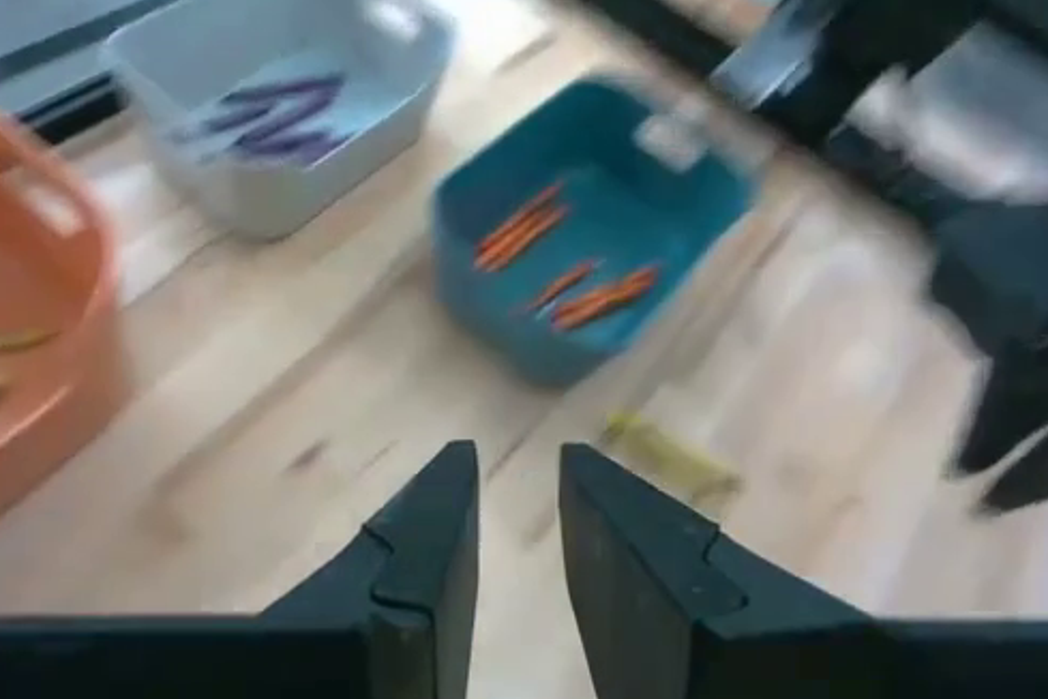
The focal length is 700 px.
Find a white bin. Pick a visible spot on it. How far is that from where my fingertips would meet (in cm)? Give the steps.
Where the fingertips would meet: pixel (522, 473), depth ≈ 11.0 cm
White bin: pixel (296, 20), depth ≈ 52.1 cm
Ahead = object depth - fingertip depth = 52.1 - 11.0 = 41.1 cm
Right of the fingertips ≈ -13.2 cm
Down from the fingertips ≈ -26.9 cm
Total distance = √(ahead² + right² + down²) = √(41.1² + (-13.2)² + (-26.9)²) = 50.9 cm
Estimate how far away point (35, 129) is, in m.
0.445
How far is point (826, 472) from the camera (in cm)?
45.0
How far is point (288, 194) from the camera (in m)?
0.415
